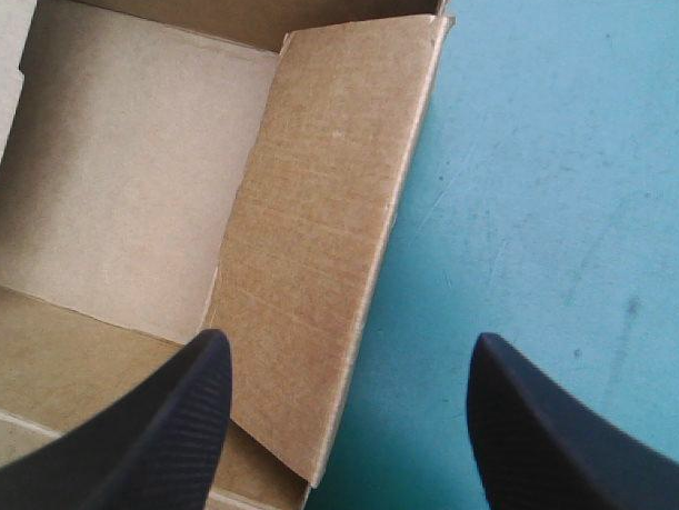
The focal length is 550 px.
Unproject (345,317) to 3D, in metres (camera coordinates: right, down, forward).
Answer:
(0.002, 0.023, 0.201)

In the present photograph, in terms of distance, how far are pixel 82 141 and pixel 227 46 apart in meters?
0.103

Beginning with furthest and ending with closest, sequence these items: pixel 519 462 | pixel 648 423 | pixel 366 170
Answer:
pixel 648 423
pixel 366 170
pixel 519 462

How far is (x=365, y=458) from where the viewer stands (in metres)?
0.306

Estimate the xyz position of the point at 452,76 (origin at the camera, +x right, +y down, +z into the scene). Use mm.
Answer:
(63, -100, 303)

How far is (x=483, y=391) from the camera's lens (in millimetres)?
110

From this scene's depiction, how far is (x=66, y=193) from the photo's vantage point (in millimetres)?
328

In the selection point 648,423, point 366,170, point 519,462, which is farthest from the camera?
point 648,423

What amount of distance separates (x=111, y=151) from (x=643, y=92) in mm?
300

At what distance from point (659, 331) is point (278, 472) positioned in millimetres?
207

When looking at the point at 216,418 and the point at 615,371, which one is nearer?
the point at 216,418

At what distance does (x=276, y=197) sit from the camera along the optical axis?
0.810ft

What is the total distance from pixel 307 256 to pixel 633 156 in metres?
0.190

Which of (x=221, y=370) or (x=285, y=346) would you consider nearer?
(x=221, y=370)

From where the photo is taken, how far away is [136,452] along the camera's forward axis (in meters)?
0.075

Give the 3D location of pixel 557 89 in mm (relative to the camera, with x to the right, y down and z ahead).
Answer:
(118, -90, 296)

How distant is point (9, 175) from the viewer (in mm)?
332

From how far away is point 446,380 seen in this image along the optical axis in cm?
30.2

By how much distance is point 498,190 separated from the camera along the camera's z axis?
0.981 ft

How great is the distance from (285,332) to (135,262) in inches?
5.56

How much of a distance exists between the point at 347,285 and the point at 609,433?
0.127 metres

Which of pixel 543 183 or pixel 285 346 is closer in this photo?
pixel 285 346

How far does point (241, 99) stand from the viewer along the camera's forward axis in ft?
1.042
